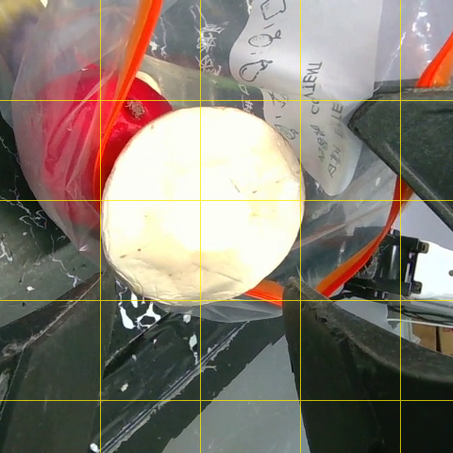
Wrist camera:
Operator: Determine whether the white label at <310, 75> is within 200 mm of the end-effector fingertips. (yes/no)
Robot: yes
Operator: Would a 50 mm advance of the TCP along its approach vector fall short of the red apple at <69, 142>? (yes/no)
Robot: no
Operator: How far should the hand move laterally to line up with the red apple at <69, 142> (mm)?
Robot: left by 46
